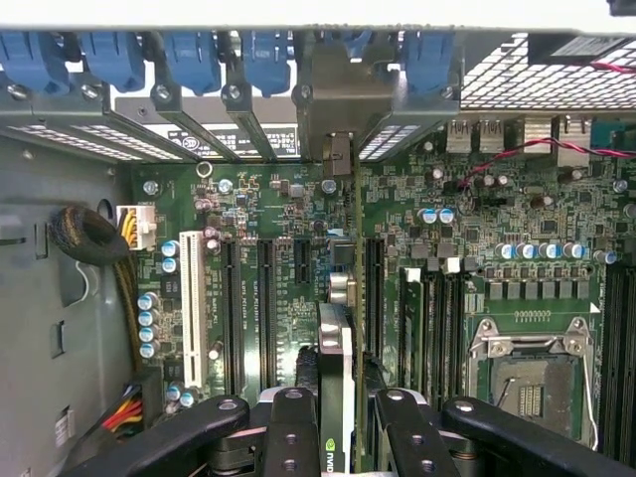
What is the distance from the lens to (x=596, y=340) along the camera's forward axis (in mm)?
233

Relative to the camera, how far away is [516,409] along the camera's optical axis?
23.3 centimetres

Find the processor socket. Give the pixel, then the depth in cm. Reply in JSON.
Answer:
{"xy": [527, 378], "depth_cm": 23.2}

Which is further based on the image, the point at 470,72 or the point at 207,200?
the point at 207,200

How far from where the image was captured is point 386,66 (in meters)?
0.111

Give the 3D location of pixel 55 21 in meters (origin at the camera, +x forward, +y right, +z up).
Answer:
(0.070, -0.047, 0.040)

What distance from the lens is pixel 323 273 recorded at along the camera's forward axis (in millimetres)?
225

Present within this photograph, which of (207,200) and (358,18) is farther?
(207,200)

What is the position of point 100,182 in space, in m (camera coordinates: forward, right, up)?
(0.198, -0.110, 0.031)

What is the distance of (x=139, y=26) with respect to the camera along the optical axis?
2.80 inches

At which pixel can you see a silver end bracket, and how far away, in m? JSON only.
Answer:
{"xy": [332, 93], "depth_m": 0.111}

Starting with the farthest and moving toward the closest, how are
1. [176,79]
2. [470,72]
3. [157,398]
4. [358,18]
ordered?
[157,398]
[470,72]
[176,79]
[358,18]

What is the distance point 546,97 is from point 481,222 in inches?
3.03

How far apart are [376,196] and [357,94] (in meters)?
0.115

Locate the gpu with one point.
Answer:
(340,347)

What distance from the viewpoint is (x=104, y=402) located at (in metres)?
0.199

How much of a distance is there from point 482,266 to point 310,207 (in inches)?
4.18

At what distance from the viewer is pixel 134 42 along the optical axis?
101mm

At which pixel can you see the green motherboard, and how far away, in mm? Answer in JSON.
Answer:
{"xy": [257, 200], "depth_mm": 222}

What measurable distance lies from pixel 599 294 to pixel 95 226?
0.277m

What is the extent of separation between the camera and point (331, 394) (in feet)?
0.434
